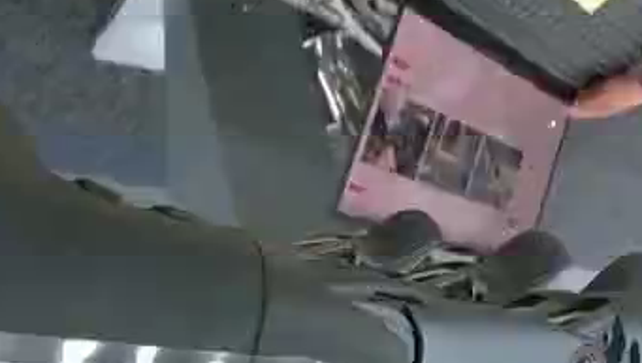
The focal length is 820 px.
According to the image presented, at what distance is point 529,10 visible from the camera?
32.80 inches

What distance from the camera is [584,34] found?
0.88 metres

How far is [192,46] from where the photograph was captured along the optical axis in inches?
49.19

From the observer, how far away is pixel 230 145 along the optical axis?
1146 millimetres

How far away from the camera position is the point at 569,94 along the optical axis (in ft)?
3.14

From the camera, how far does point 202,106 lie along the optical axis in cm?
119.1

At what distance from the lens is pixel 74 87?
60.60 inches

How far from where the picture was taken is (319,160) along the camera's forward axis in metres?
1.22

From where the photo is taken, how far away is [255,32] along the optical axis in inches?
52.94
